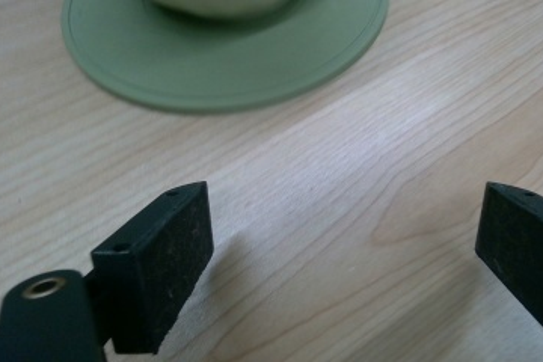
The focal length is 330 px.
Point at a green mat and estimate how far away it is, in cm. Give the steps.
Pixel: (220, 52)
Edge pixels: (73, 56), (359, 56)
Apparent span = 359 - 73 = 286 px
Actual span ≈ 12.5 cm
Depth = focal length · actual span / apparent span = 330 · 12.5 / 286 = 14.4 cm
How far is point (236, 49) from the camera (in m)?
0.14
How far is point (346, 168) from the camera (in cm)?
11.8
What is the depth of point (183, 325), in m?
0.10
